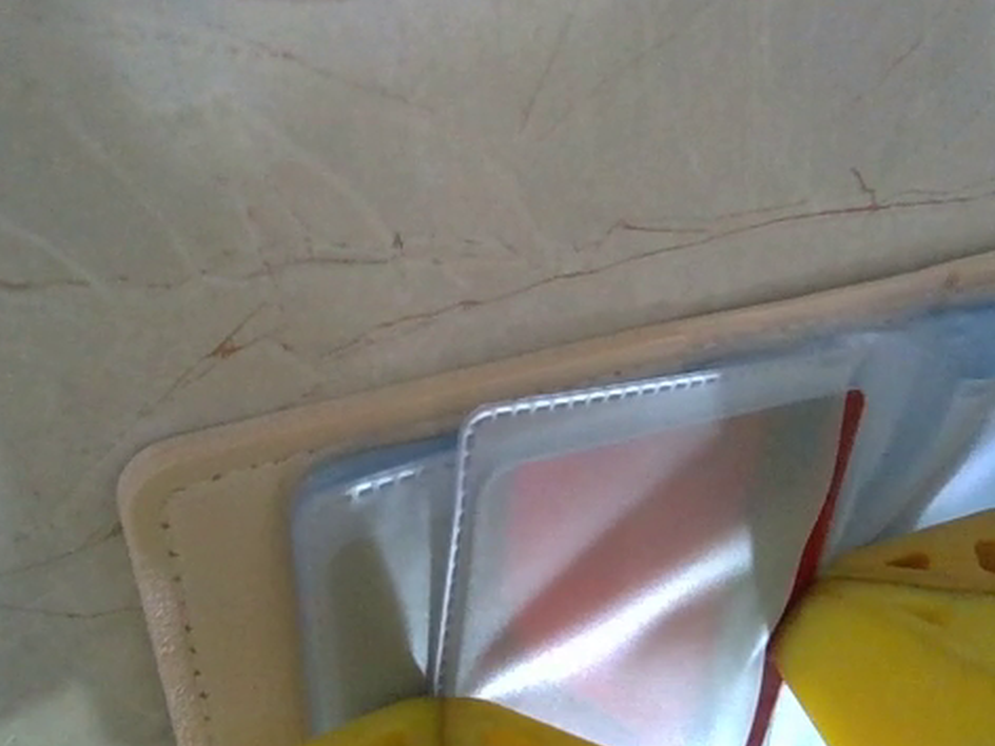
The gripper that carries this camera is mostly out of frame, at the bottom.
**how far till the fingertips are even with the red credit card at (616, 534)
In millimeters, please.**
15 mm

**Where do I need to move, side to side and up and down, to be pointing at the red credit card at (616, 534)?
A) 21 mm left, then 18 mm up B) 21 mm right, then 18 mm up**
B) 21 mm right, then 18 mm up

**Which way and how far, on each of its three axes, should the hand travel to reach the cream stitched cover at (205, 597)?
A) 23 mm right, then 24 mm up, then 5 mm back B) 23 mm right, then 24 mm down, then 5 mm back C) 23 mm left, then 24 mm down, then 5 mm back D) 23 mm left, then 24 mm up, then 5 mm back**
D) 23 mm left, then 24 mm up, then 5 mm back

